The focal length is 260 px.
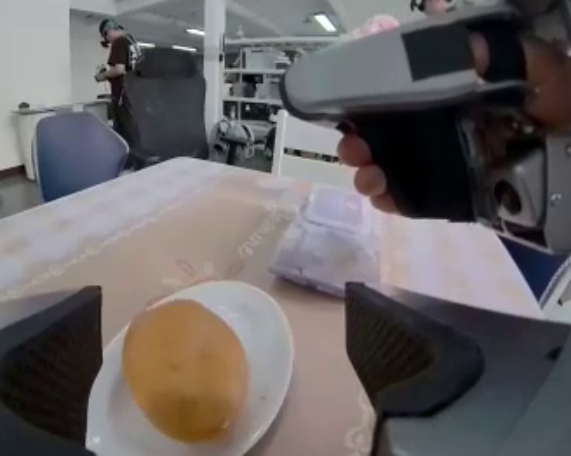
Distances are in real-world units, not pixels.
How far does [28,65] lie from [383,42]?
307.6 centimetres

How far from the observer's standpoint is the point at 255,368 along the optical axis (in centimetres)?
17.1

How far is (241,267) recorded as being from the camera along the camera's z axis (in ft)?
0.902

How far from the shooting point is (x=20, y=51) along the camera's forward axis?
1250 millimetres

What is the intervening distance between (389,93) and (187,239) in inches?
10.84

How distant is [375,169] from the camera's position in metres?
0.133

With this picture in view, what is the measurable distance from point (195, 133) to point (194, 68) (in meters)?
0.385

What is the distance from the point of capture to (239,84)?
3.243 m

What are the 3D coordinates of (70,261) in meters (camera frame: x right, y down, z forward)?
(-0.220, 0.048, 0.223)

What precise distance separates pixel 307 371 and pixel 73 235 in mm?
292

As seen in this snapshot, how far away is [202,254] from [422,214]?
8.73 inches

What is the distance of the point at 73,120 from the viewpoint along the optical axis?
0.721m

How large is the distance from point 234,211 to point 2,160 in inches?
109.50

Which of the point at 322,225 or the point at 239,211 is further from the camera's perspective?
the point at 239,211

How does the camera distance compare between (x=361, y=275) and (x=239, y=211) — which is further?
(x=239, y=211)

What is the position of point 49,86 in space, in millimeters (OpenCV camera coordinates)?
(-2325, -1335, 1679)

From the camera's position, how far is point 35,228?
248 mm

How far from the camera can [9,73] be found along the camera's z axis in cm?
125.4

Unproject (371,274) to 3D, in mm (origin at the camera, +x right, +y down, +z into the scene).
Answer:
(70, 38, 221)

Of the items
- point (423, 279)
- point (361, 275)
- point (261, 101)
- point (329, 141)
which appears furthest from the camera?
point (261, 101)

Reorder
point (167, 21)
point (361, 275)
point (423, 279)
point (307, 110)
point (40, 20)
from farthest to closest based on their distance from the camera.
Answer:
point (167, 21), point (40, 20), point (423, 279), point (361, 275), point (307, 110)

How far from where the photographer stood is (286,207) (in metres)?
0.415

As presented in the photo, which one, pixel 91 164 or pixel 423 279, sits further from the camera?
pixel 91 164
